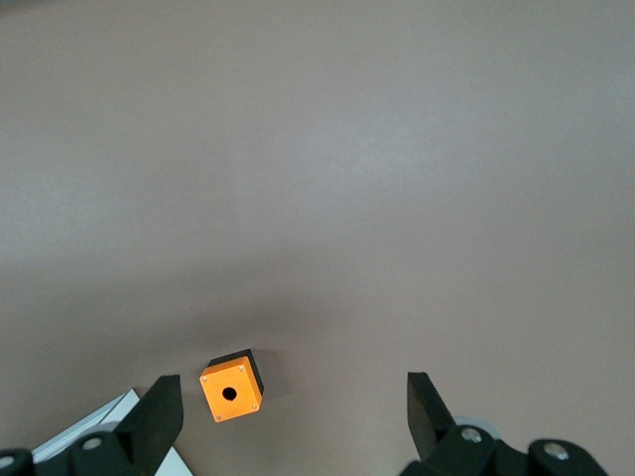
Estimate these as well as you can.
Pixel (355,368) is 0.0 inches above the table.
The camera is 24.2 inches above the table.
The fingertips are 18.1 inches off the table.
